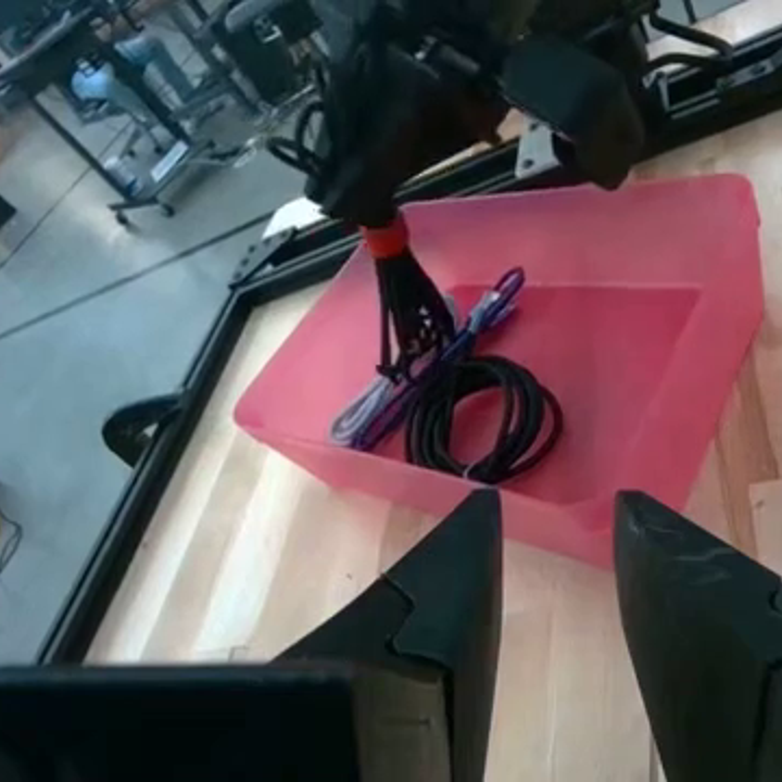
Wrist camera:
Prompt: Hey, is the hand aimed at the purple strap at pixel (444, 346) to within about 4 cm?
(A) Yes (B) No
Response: B

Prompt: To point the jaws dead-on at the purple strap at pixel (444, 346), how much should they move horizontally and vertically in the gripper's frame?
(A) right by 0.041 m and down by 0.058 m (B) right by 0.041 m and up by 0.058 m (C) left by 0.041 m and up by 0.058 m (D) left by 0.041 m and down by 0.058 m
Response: D

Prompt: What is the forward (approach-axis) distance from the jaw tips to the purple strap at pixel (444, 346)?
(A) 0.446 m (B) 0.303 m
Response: B

